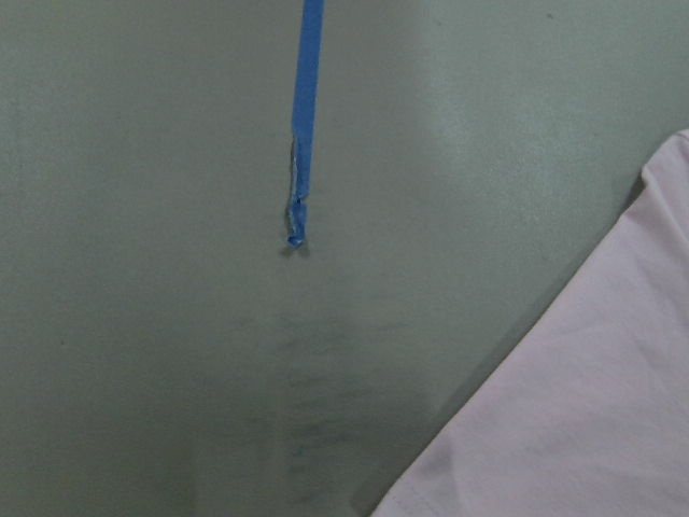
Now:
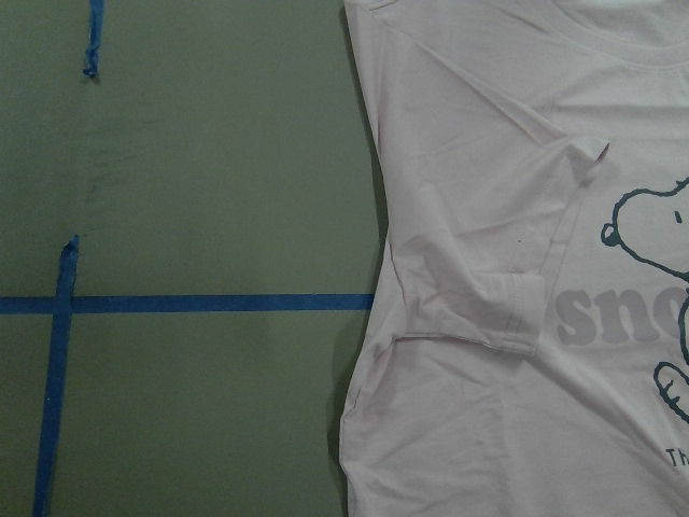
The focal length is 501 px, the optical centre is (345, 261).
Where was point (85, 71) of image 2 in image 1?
[290, 239]
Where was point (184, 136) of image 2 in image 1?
[444, 354]
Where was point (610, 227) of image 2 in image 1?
out of view
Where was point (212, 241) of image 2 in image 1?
out of view
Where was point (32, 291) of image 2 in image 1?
out of view
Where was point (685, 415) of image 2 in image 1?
out of view
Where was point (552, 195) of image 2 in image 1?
out of view
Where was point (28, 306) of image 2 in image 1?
out of view
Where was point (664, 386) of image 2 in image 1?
out of view
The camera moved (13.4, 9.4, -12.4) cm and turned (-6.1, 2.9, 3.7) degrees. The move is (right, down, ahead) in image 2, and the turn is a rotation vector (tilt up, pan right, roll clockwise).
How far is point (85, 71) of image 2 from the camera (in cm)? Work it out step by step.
Match in image 1: (290, 239)
Lens distortion: small
With the camera's turn undone = (290, 239) rotated by (6.1, -2.9, -3.7) degrees = (260, 189)
Shift in x = 260 − 85 = 175 px
Pixels from centre = 260 − 345 = -85 px
Depth = (focal length × move right − pixels from centre × move ahead) / shift = (501 × 13.4 − (-85) × (-12.4)) / 175 = (6713.4 − 1054) / 175 = 5659.4 / 175 = 32.3 cm
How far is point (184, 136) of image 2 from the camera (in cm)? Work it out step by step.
Match in image 1: (444, 354)
Lens distortion: small
With the camera's turn undone = (444, 354) rotated by (6.1, -2.9, -3.7) degrees = (421, 294)
Shift in x = 421 − 184 = 237 px
Pixels from centre = 421 − 345 = 76 px
Depth = (focal length × move right − pixels from centre × move ahead) / shift = (501 × 13.4 − 76 × (-12.4)) / 237 = (6713.4 − (-942.4)) / 237 = 7655.8 / 237 = 32.3 cm
